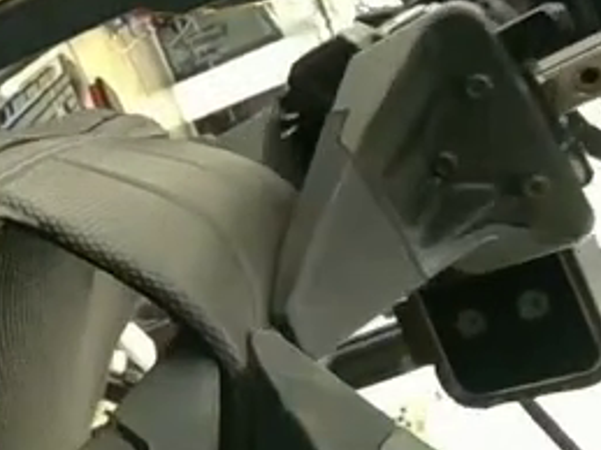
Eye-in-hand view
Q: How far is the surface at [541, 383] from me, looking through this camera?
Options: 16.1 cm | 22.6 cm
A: 22.6 cm
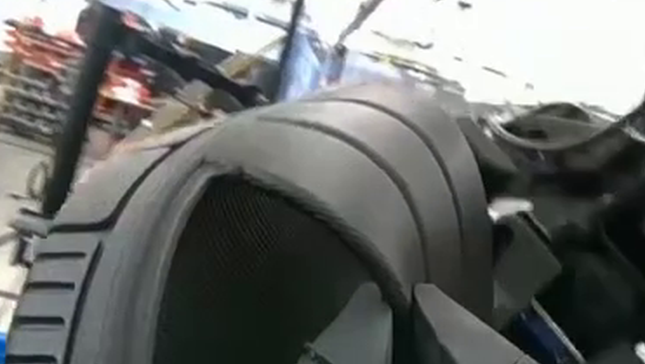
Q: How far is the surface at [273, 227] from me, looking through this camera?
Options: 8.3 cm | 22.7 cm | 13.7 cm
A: 13.7 cm
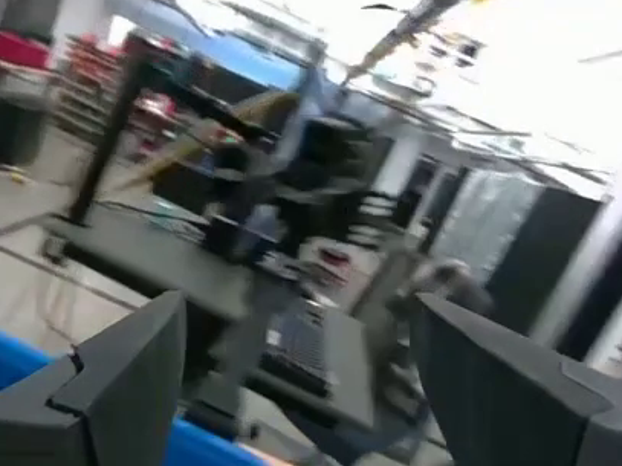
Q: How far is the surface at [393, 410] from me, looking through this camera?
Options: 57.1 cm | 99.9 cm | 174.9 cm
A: 174.9 cm
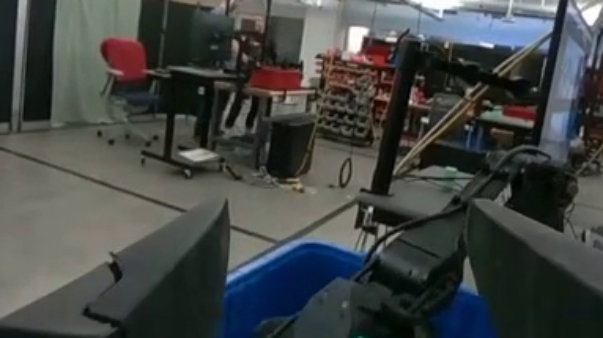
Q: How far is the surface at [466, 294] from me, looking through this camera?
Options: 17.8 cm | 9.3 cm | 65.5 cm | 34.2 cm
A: 65.5 cm
